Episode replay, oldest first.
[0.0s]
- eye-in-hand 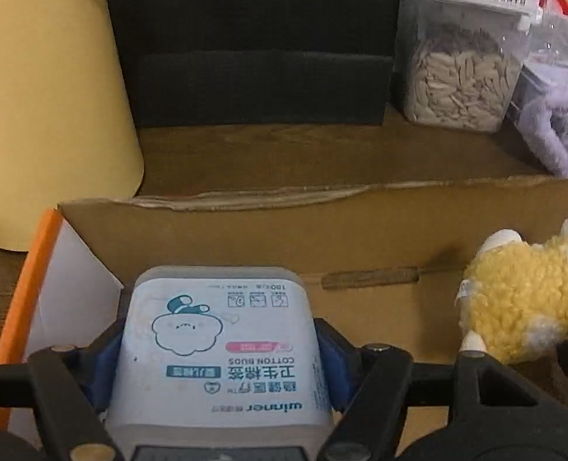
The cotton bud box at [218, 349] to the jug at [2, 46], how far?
17.9 cm.
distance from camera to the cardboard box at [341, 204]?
20.5 cm.
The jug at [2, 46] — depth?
16.7 cm.
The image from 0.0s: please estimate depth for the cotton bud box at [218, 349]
11.6 cm.
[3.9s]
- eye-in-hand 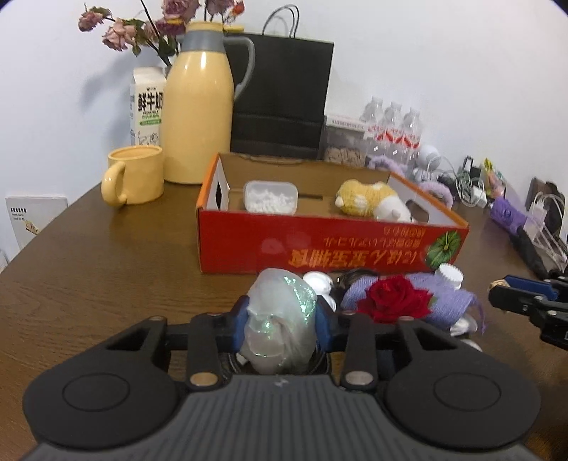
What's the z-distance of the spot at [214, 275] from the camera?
25.7 cm.
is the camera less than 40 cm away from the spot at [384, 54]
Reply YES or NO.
NO.
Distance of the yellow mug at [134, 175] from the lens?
34.7 cm.
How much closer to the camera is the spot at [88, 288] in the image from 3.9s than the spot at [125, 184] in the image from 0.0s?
7.7 cm.
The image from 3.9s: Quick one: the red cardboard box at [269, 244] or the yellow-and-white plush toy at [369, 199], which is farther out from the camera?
The yellow-and-white plush toy.
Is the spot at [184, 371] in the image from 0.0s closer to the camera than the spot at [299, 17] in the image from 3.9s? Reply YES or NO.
YES.
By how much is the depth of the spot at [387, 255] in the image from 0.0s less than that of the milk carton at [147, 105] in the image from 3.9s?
21.9 cm.
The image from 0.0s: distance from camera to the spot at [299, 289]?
13.9 cm.
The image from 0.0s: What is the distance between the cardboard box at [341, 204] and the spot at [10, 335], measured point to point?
15.3 cm.
